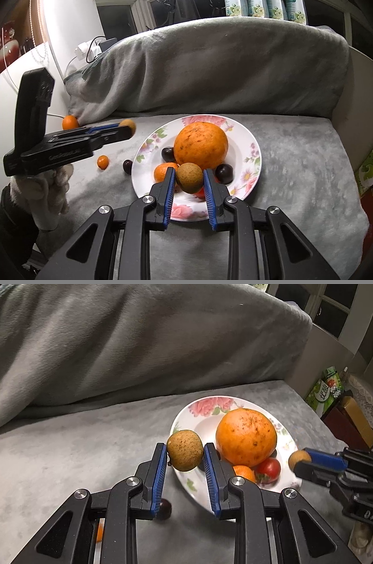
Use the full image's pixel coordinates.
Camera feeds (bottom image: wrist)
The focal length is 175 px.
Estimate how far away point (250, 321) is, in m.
0.249
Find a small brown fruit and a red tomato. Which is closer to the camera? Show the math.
Small brown fruit: pixel (185, 450), depth ~ 11.6 cm
Red tomato: pixel (267, 468), depth ~ 17.6 cm
Comparison: 11.6 < 17.6
Closer to the camera: small brown fruit
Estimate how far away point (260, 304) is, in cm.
23.1
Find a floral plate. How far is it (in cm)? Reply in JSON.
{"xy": [186, 413], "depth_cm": 21.7}
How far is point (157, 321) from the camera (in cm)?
18.4
